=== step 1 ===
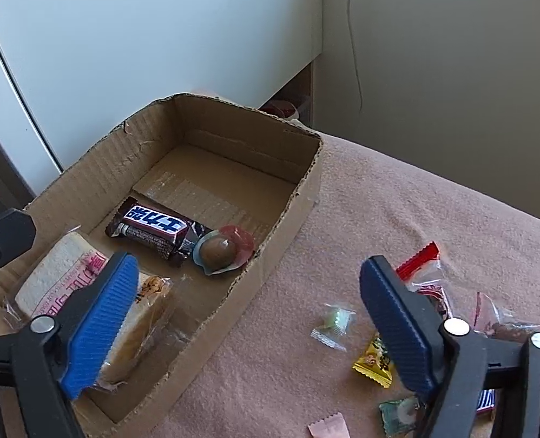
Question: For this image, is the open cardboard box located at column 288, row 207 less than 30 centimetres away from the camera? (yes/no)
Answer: yes

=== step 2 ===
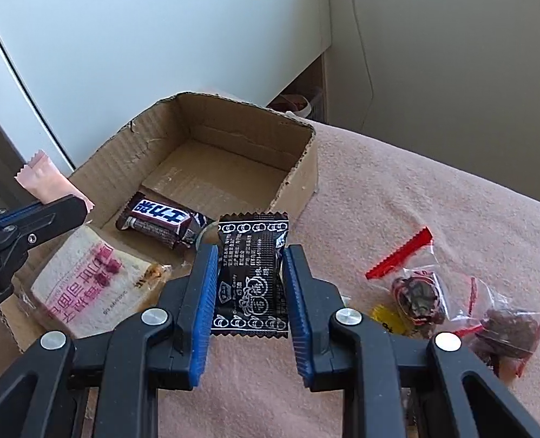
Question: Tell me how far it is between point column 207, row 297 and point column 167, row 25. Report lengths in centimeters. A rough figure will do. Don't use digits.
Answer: thirty-seven centimetres

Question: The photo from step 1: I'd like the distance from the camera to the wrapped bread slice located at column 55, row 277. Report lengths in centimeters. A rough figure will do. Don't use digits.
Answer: twenty centimetres

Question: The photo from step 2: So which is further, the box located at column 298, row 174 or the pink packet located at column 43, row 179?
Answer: the box

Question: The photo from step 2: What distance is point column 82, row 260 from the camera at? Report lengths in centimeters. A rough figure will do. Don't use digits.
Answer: twenty-three centimetres

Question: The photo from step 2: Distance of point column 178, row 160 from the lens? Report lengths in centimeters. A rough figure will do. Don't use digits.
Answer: thirty-three centimetres

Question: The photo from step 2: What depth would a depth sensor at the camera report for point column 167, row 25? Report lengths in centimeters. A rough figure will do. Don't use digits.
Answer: thirty-four centimetres

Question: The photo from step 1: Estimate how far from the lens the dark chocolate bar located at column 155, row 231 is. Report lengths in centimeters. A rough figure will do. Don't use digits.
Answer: twenty-four centimetres

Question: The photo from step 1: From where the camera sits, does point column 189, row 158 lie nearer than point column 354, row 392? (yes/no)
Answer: no

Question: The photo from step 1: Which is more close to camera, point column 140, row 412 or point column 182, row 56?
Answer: point column 140, row 412

